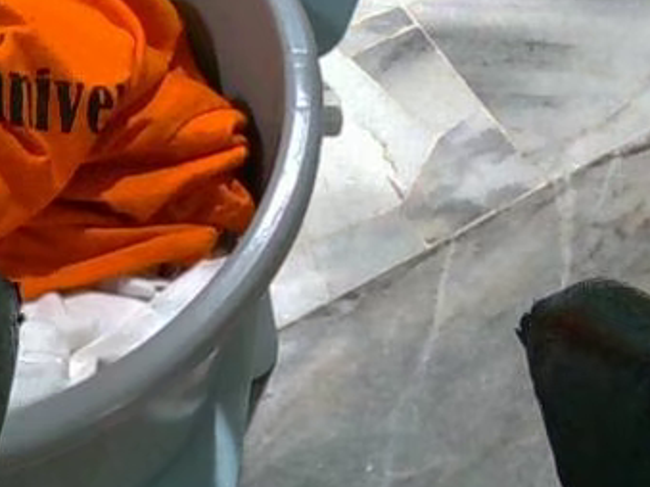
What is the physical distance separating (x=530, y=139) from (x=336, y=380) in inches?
16.58

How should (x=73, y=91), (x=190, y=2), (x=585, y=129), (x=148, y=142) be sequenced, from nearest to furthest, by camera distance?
(x=73, y=91) → (x=148, y=142) → (x=190, y=2) → (x=585, y=129)

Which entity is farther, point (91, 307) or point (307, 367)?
point (307, 367)

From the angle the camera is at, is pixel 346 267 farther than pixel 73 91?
Yes

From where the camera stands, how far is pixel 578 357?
9.4 centimetres

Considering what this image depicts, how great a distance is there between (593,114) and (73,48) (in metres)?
0.903

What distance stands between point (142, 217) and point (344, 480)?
56.2cm

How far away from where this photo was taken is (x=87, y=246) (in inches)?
11.83

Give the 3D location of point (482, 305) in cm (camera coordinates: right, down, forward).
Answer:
(17.8, 7.4, 92.2)

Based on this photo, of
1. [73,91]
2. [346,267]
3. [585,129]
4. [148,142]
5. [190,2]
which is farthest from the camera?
[585,129]

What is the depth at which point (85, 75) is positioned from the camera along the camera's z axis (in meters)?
0.286

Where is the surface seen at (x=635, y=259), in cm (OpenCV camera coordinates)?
(36.4, 2.2, 98.0)

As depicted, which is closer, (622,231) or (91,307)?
(91,307)

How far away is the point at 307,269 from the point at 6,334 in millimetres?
823

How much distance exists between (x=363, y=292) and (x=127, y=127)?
2.048 feet

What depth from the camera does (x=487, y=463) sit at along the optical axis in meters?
0.834

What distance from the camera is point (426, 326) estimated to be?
2.955 feet

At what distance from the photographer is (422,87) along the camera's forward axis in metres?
1.065

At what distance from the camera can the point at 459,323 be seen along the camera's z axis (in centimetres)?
90.9

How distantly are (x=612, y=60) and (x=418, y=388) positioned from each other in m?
0.554

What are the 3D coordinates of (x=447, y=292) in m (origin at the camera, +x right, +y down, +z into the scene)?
(0.140, 0.059, 0.926)

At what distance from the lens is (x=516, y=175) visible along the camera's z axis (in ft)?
3.332

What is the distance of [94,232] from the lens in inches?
11.86
